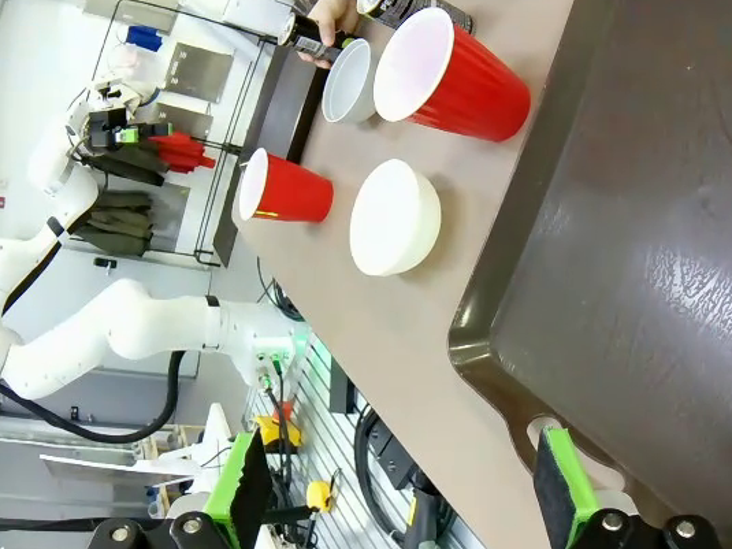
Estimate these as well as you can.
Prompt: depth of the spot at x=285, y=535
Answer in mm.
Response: roughly 906 millimeters

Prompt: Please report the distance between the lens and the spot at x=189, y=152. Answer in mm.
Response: roughly 3602 millimeters

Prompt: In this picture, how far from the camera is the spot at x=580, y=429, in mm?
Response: roughly 303 millimeters

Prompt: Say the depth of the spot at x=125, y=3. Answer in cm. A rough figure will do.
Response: roughly 311 centimeters

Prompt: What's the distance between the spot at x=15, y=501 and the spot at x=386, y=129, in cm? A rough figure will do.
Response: roughly 363 centimeters

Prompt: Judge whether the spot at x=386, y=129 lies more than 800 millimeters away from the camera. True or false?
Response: false

